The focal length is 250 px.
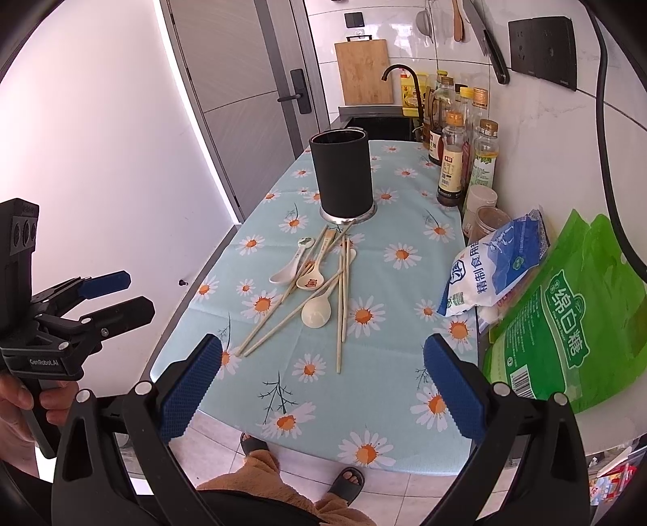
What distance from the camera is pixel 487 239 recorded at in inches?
11.18

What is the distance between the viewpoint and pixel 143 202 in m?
1.19

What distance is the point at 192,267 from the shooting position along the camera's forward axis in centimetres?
167.6

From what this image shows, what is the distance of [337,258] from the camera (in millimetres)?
424

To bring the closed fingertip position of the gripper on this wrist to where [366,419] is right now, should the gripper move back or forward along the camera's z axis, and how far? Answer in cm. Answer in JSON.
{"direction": "forward", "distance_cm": 11.3}

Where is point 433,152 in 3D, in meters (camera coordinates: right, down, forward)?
(0.318, -0.329, 0.597)

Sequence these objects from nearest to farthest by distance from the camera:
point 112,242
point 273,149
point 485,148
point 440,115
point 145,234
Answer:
point 485,148, point 440,115, point 112,242, point 145,234, point 273,149

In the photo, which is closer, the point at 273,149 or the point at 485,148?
the point at 485,148

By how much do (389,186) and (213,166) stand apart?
159.0 cm

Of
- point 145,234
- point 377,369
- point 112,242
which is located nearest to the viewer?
point 377,369

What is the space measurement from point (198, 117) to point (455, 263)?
1808mm

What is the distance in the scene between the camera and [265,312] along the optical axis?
0.37 meters

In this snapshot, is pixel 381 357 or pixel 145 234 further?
pixel 145 234

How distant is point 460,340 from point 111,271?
1575 mm

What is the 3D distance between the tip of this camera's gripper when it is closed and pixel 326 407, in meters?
0.18

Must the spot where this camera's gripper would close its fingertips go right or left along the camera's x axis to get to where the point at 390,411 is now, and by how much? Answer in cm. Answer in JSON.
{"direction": "right", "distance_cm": 7.9}

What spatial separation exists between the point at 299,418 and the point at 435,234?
1.223 feet

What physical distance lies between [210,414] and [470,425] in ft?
1.05

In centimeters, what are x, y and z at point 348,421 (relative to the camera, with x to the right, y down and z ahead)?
(3.2, 17.4, 24.5)

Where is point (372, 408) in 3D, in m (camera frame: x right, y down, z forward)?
(0.060, 0.161, 0.250)

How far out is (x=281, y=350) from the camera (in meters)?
0.32

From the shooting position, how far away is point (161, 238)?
1.38 m

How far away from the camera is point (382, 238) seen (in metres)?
0.44

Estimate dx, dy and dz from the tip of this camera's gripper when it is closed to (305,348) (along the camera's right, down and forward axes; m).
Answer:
(-0.022, 0.070, 0.191)

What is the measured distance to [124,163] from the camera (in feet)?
3.25

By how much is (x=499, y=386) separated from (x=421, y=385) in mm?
222

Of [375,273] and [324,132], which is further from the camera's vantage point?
[324,132]
